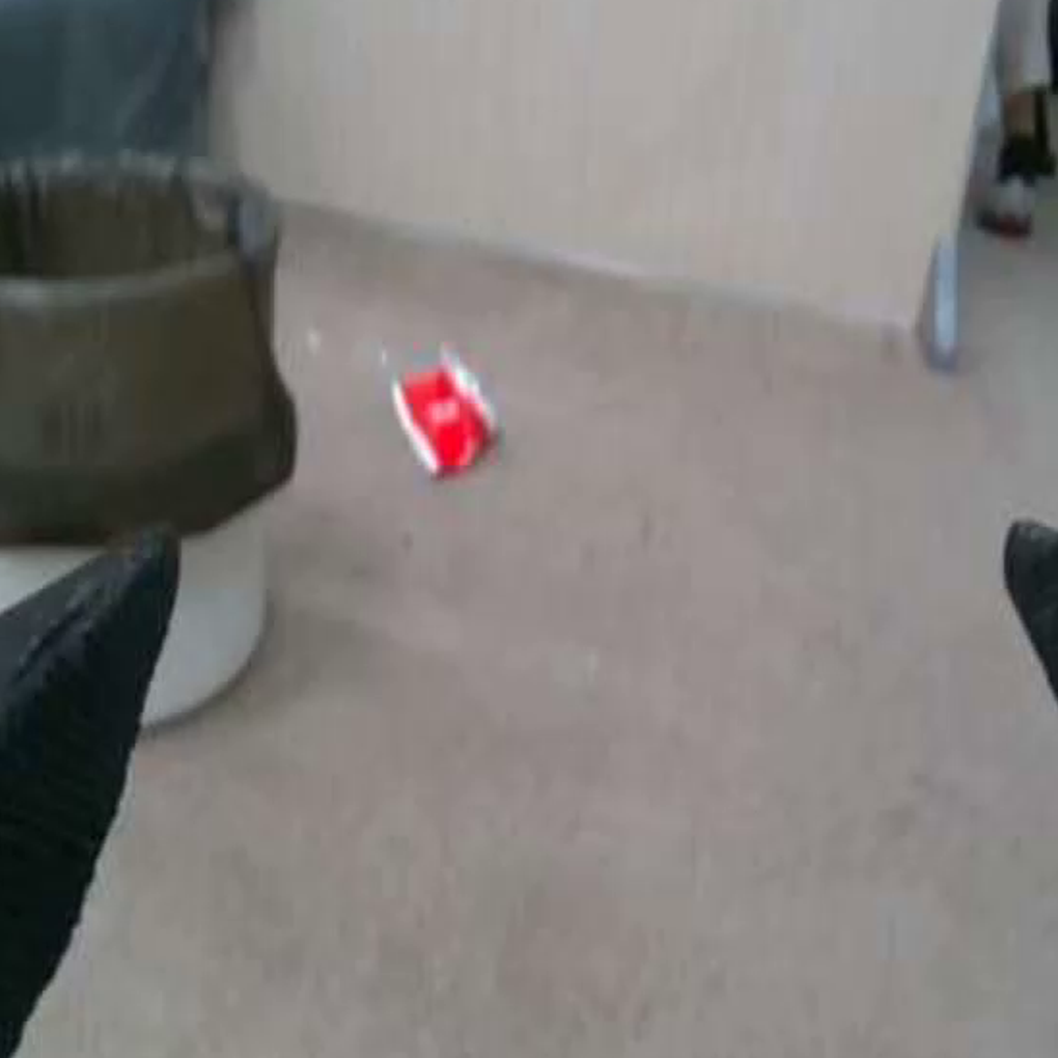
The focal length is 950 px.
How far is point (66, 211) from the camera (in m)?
0.715
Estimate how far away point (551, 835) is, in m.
0.633
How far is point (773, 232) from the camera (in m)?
1.451
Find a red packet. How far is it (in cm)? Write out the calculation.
Location: (445, 417)
Endpoints: (405, 438), (483, 392)
Size in pixels = √((483 - 405)² + (438 - 392)²) = 91 px
Physical size ≈ 9.5 cm
Depth = focal length · physical size / size in pixels = 950 · 9.5 / 91 = 99.2 cm
